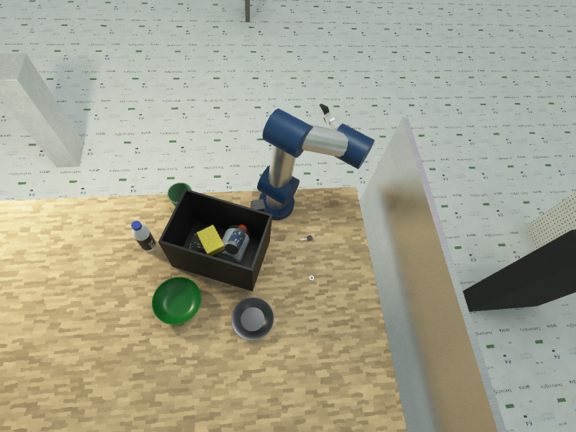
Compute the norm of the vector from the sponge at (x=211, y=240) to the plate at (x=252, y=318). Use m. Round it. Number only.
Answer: 0.3
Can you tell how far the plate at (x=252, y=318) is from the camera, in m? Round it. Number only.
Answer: 1.3
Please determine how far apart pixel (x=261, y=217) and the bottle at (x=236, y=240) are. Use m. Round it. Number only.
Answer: 0.1
